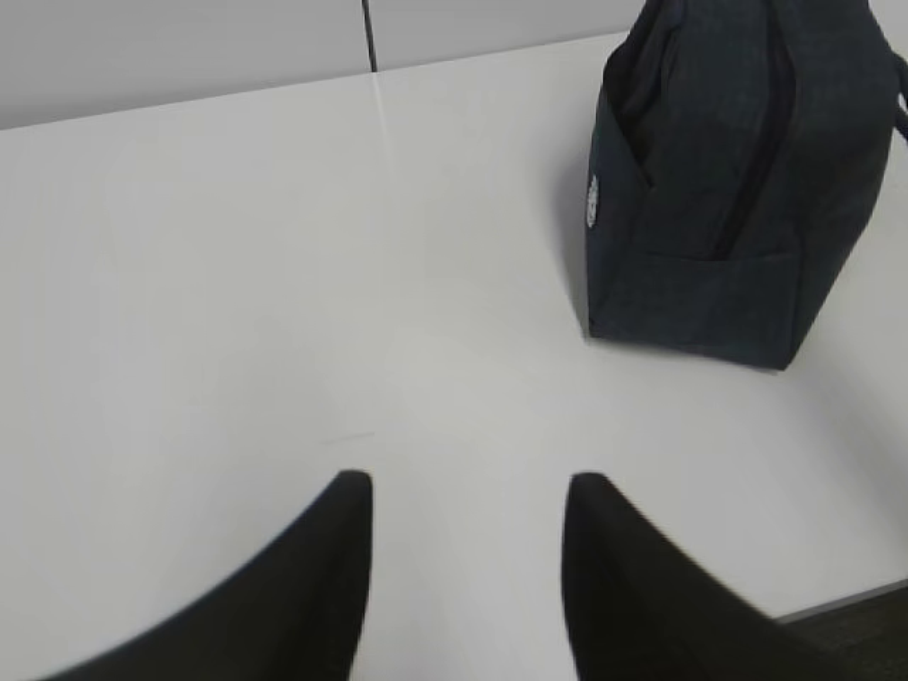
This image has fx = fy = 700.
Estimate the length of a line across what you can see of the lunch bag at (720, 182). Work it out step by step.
True size ≈ 16.8 cm
Edge pixels: (588, 179), (880, 186)
Size in pixels = √((880 - 588)² + (186 - 179)²) = 292 px
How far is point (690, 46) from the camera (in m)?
0.35
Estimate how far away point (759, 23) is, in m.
0.35
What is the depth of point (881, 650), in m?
0.34
